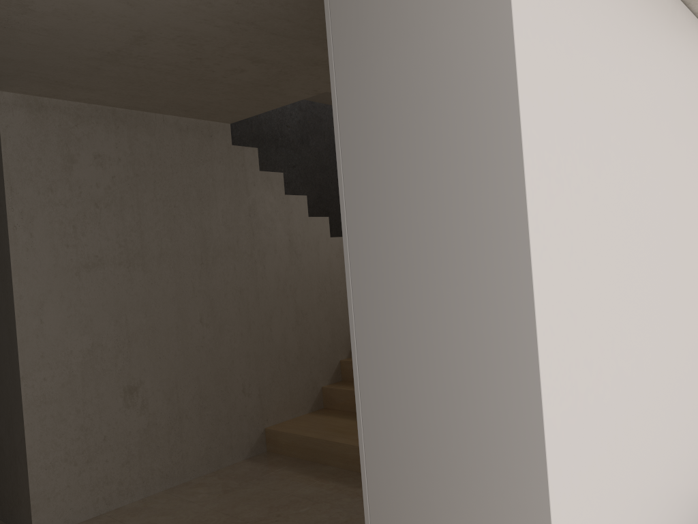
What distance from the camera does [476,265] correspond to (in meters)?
1.55

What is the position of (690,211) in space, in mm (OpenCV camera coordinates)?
(1515, -222, 2684)

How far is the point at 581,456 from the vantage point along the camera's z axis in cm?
161

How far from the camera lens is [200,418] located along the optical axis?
4201 millimetres

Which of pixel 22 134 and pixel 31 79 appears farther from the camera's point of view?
pixel 22 134

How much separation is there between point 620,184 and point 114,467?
3.29 metres

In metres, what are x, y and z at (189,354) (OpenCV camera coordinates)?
(-1.10, 0.64, 4.17)

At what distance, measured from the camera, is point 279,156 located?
5.98m

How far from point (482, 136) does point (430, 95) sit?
199 millimetres

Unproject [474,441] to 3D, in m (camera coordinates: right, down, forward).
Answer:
(0.33, 0.47, 1.58)

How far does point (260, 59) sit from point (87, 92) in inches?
43.3

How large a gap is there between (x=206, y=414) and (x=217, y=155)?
1856 mm

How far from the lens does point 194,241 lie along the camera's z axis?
13.9ft

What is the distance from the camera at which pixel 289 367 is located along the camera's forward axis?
4.85 meters

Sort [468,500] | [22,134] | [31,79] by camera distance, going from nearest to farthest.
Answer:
[468,500], [31,79], [22,134]

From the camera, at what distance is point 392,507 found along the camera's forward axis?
5.83 feet

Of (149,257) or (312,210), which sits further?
(312,210)

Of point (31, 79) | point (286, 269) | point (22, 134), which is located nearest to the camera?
point (31, 79)

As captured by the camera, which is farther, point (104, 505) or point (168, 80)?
point (104, 505)

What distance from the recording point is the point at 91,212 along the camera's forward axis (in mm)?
3706

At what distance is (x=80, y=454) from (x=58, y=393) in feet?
1.29

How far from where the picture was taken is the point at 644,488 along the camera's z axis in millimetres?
1993

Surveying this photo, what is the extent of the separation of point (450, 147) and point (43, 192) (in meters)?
2.80
